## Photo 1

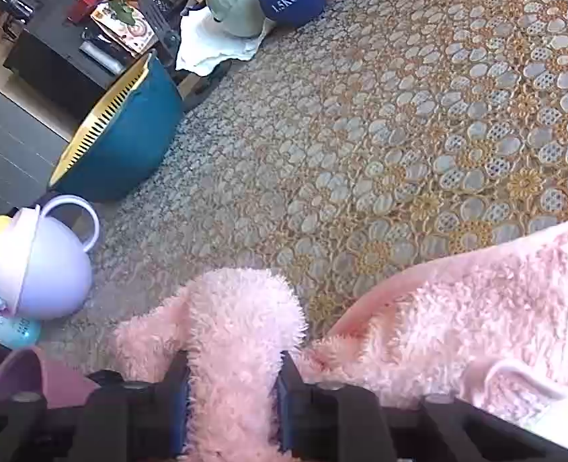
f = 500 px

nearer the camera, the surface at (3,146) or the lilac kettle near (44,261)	lilac kettle near (44,261)
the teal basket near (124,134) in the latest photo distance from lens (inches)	18.7
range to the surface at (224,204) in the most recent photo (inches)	14.4
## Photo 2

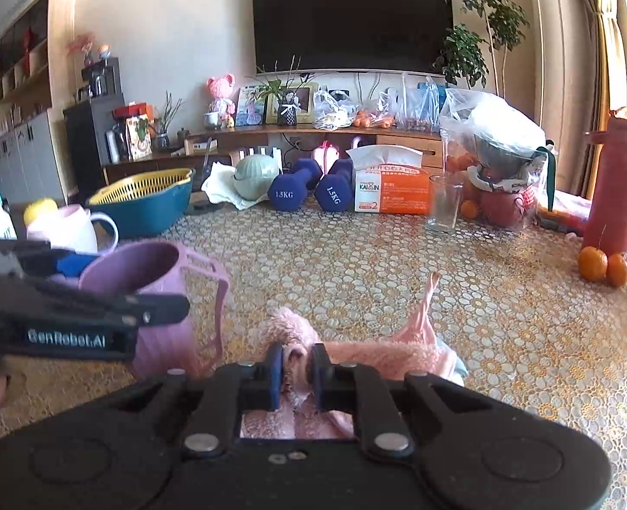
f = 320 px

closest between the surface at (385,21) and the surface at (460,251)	surface at (460,251)
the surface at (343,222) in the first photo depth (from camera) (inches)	10.1
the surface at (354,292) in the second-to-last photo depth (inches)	8.8
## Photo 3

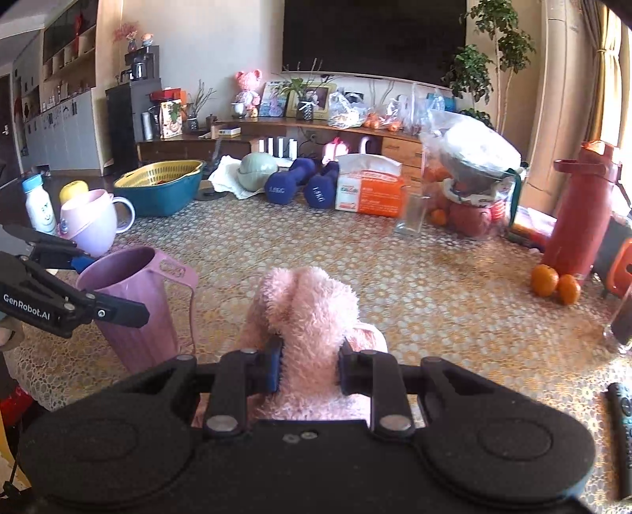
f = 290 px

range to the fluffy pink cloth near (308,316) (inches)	4.8
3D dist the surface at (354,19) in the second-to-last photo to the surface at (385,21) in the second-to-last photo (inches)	7.0
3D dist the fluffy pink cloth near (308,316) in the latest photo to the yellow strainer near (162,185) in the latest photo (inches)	17.9
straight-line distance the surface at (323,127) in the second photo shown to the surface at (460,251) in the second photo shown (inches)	55.3
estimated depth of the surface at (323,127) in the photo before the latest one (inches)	64.4
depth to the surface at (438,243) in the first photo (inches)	8.0
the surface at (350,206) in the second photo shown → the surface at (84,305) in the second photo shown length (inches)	18.4
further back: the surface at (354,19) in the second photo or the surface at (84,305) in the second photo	surface at (354,19) in the second photo
